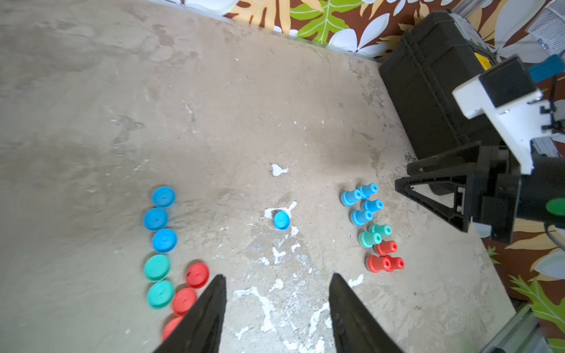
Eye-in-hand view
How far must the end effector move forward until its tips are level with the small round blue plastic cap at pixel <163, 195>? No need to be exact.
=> 15 cm
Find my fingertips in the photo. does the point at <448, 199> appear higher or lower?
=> higher
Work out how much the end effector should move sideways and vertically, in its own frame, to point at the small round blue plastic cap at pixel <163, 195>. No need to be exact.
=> left: 15 cm and down: 5 cm
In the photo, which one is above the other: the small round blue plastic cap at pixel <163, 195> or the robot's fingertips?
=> the small round blue plastic cap at pixel <163, 195>
